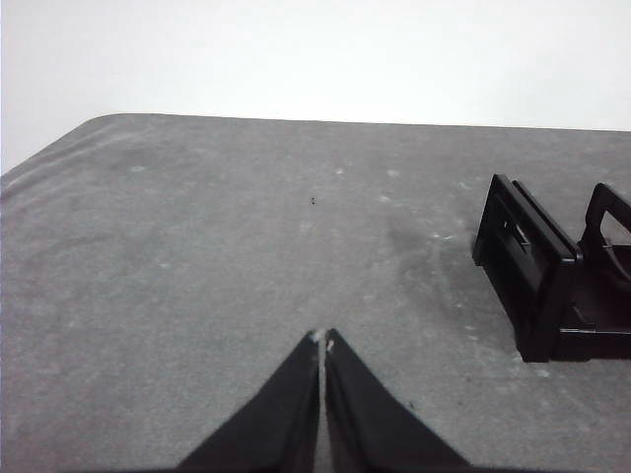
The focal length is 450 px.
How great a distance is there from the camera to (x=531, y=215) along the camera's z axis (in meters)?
0.289

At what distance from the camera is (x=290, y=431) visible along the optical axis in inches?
3.02

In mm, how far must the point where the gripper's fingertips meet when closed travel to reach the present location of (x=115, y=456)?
166

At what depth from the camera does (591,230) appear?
35.8 centimetres

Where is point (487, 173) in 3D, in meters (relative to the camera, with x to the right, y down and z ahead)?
(0.200, -0.077, 0.545)

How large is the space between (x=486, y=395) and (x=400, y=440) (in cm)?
21.6

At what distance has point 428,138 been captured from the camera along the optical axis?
0.651 meters

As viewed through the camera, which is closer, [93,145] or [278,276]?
[278,276]

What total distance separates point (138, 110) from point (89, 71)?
0.280 feet

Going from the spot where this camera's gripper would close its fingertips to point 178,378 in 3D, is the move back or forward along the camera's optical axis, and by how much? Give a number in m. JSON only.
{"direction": "forward", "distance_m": 0.143}

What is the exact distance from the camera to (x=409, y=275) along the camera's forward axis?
0.361 meters

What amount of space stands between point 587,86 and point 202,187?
581 millimetres

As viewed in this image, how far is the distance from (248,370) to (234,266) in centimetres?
11.1

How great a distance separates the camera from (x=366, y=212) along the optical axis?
451mm

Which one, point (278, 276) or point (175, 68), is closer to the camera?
point (278, 276)

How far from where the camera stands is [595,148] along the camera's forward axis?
0.634 metres

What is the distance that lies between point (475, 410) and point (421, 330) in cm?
6.6

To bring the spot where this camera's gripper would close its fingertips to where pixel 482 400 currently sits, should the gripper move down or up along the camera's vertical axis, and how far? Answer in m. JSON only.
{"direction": "down", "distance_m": 0.065}

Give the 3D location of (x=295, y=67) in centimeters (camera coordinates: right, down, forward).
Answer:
(-4.1, -25.2, 66.6)

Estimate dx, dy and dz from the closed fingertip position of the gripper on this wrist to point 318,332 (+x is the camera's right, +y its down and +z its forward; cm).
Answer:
(-0.4, 3.4, 17.7)

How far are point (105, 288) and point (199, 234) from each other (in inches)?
3.76

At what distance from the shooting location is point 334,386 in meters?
0.095

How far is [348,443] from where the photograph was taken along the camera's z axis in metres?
0.084

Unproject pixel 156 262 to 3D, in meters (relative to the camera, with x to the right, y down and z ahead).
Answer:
(-0.136, 0.021, 0.366)

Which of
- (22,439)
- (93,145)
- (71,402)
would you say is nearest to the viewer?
(22,439)

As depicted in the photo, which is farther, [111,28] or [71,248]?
[111,28]

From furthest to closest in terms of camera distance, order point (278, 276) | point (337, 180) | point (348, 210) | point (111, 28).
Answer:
point (111, 28)
point (337, 180)
point (348, 210)
point (278, 276)
